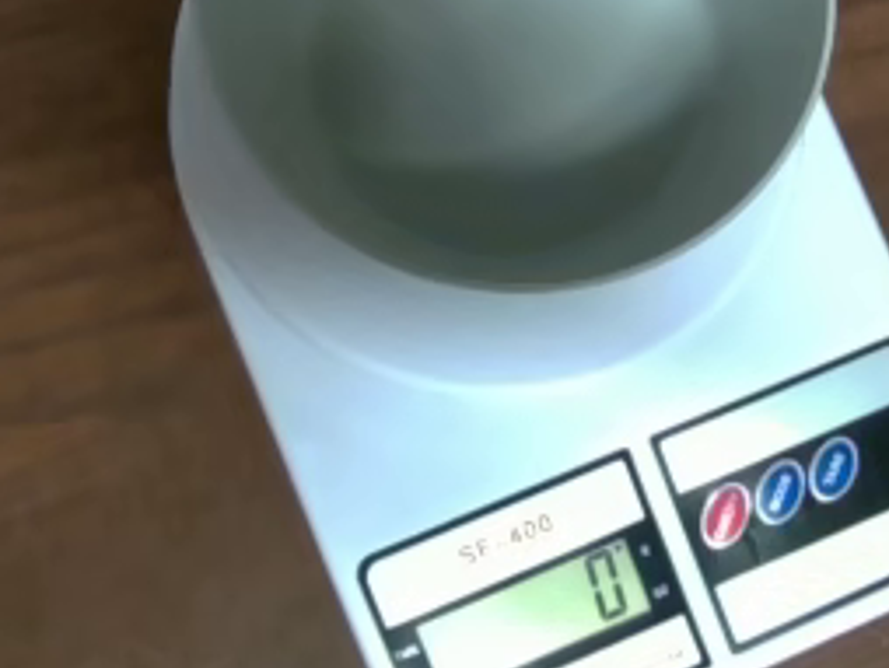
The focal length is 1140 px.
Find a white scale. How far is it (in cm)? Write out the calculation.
Position in the image: (635, 466)
Edges: (275, 429), (864, 195)
Size in pixels = sqrt((864 - 275)**2 + (429 - 195)**2) = 634 px
True size ~ 15.0 cm
Distance = focal length * true size / size in pixels = 1140 * 15.0 / 634 = 27.0 cm
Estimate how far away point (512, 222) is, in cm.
24.6
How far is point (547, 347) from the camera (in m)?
0.249
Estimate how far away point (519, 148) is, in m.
0.250
